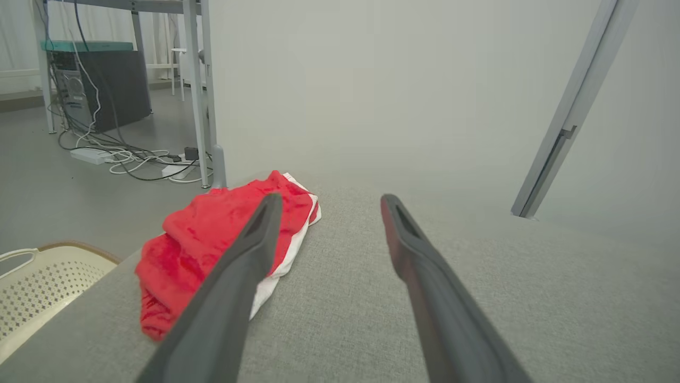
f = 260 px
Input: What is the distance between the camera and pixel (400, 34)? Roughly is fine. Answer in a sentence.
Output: Pixel (400, 34) is at a depth of 631mm.
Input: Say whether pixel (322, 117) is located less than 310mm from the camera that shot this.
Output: No.
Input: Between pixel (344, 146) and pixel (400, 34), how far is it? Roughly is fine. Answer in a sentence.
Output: Measured point to point, pixel (400, 34) and pixel (344, 146) are 330mm apart.
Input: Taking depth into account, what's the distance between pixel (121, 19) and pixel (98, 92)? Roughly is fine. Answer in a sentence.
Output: Going straight from pixel (121, 19) to pixel (98, 92) covers 1227mm.
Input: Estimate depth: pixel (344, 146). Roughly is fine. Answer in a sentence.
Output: The depth of pixel (344, 146) is 795mm.
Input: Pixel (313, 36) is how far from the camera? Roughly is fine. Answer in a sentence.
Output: Measured from the camera, pixel (313, 36) is 689mm away.
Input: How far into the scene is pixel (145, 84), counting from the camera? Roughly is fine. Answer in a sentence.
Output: The image puts pixel (145, 84) at a depth of 1753mm.
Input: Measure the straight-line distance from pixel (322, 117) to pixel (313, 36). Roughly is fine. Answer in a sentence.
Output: A string stretched from pixel (322, 117) to pixel (313, 36) would measure 214mm.
